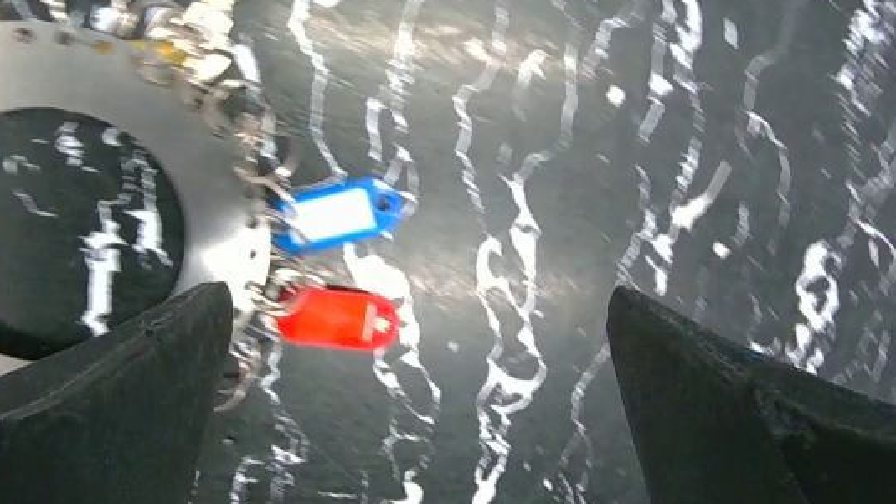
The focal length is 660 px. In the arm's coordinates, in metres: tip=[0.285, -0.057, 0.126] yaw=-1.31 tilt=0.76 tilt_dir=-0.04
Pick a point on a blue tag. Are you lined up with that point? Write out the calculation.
Blue tag: at (362, 208)
Spot straight below the gripper: (346, 229)
Error right in the image ≈ 0.006 m
Error up in the image ≈ 0.009 m
Image right, in the arm's axes = (cos(yaw), sin(yaw)) = (cos(-1.31), sin(-1.31)) = (0.258, -0.966)
Image up, in the arm's axes = (-sin(yaw), cos(yaw)) = (0.966, 0.258)
Move = error right × image right + error up × image up = 0.006 × (0.258, -0.966) + 0.009 × (0.966, 0.258) = (0.010, -0.003) m
Target = tip + move = (0.285, -0.057) + (0.010, -0.003) = (0.295, -0.060) m
Length of the move = √(0.010² + (-0.003)²) = 0.010 m
Lined up (within 0.02 m)? 0.010 < 0.02, so yes
